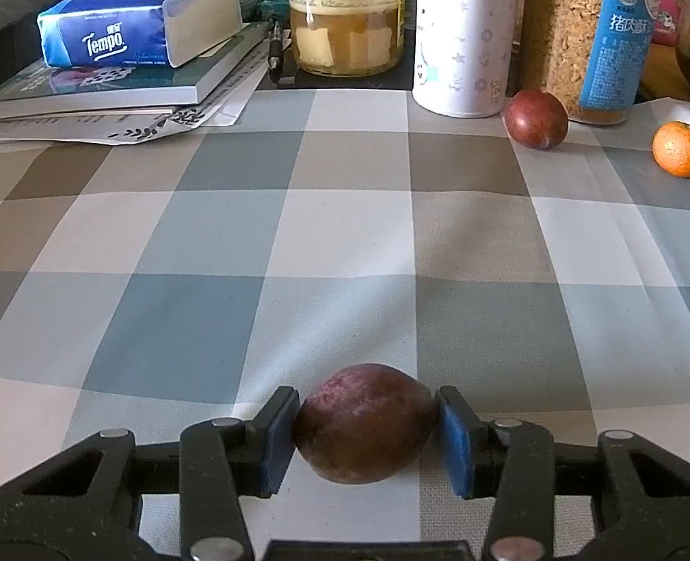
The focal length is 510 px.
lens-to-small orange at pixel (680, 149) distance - 257 mm
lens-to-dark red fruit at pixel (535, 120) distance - 268 mm
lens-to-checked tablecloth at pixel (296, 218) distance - 243 mm
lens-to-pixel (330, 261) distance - 221 mm
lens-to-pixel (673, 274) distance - 210 mm
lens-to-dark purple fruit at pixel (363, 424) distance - 126 mm
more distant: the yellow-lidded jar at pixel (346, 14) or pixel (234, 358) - The yellow-lidded jar at pixel (346, 14)
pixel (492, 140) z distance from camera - 294 mm
